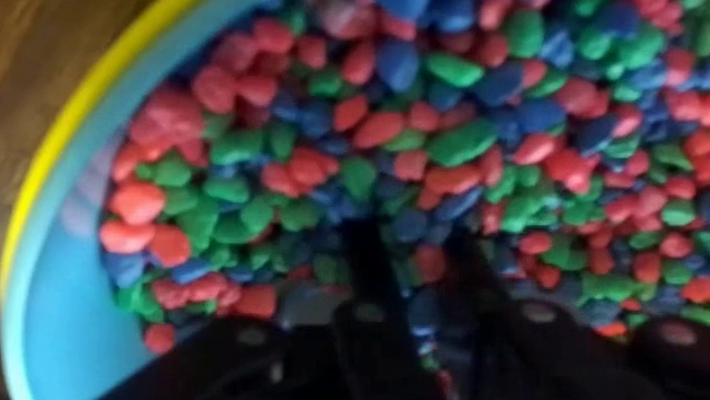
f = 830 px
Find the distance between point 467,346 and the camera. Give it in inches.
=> Estimated at 5.7 in.
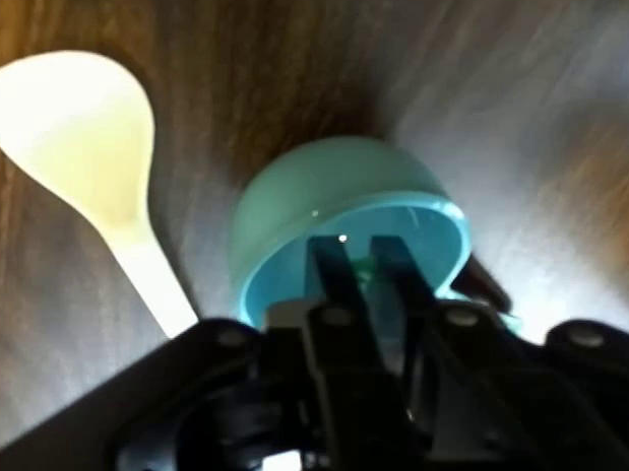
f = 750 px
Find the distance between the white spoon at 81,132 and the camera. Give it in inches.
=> Estimated at 6.7 in.
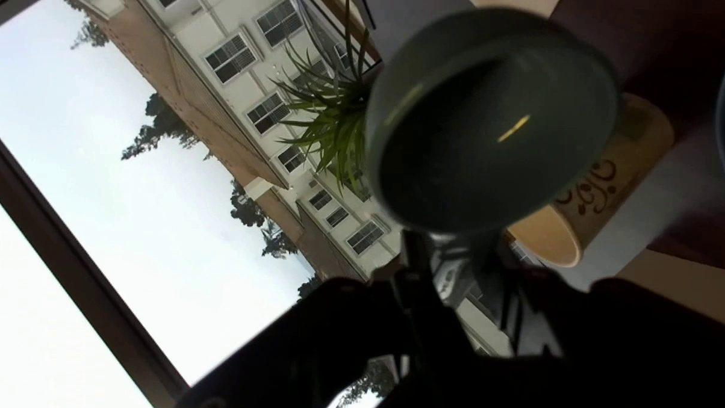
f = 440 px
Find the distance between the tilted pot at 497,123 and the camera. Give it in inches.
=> Estimated at 4.8 in.
